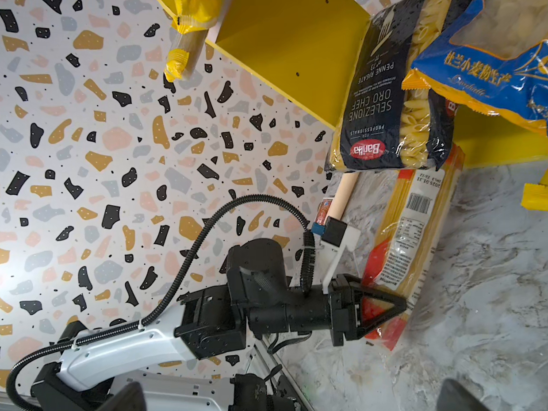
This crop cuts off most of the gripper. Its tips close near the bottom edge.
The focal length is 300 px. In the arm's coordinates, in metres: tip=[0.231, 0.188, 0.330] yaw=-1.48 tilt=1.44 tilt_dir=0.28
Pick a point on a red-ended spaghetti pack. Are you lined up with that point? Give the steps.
Red-ended spaghetti pack: pixel (411, 234)
Where the gripper would land if lowered vertically: below the picture
Offset right in the picture ≈ -0.039 m
Offset up in the picture ≈ 0.246 m
Picture right, in the arm's axes = (cos(yaw), sin(yaw)) = (cos(-1.48), sin(-1.48)) = (0.091, -0.996)
Picture up, in the arm's axes = (-sin(yaw), cos(yaw)) = (0.996, 0.091)
Move = offset right × picture right + offset up × picture up = -0.039 × (0.091, -0.996) + 0.246 × (0.996, 0.091) = (0.241, 0.061) m
New position = tip + move = (0.231, 0.188) + (0.241, 0.061) = (0.472, 0.249) m
Length of the move = √(0.241² + 0.061²) = 0.249 m
Lined up (within 0.02 m)? 0.249 ≥ 0.02, so no
